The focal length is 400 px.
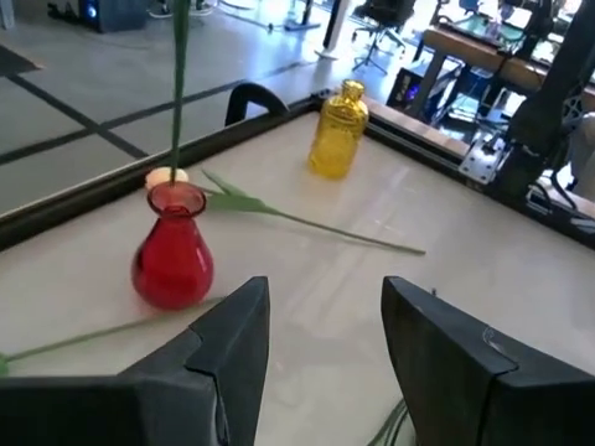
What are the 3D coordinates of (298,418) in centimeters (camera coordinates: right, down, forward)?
(0.0, 14.7, 30.0)

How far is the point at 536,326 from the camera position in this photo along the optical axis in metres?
0.448

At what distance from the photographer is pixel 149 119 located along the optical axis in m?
2.196

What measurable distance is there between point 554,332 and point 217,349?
0.497 meters

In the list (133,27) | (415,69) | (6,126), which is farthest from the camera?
(133,27)

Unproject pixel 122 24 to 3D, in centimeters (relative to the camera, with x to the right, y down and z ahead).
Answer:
(-135.9, -154.0, 307.1)

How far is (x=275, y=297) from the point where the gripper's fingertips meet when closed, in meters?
0.282

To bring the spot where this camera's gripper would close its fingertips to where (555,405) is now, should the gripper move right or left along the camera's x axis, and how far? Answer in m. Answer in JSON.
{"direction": "right", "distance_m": 0.022}

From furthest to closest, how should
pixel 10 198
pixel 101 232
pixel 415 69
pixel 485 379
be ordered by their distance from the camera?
1. pixel 415 69
2. pixel 10 198
3. pixel 101 232
4. pixel 485 379

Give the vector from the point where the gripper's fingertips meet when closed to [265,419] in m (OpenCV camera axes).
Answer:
(-0.031, 0.125, 0.184)

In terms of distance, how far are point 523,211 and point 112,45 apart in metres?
3.050

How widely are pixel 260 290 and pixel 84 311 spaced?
28.6 cm

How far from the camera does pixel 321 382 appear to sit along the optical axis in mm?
328

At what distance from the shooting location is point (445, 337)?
71mm

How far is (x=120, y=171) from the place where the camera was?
44.6 cm

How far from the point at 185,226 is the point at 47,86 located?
240.0 centimetres

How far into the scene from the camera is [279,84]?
3.070m

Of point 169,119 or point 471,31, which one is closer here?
point 471,31

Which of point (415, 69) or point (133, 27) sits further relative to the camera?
point (133, 27)

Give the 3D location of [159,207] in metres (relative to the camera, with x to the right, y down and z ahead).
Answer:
(-0.099, -0.011, 0.286)

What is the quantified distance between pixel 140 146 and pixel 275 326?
183.9 centimetres

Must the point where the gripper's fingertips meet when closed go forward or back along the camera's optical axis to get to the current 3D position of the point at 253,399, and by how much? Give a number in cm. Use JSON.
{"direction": "back", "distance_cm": 2.6}

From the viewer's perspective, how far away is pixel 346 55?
4.068 meters

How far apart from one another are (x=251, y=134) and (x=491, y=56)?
1.586 m

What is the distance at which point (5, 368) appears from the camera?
0.268m

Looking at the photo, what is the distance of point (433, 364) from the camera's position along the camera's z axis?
77 millimetres

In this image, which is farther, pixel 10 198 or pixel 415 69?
pixel 415 69
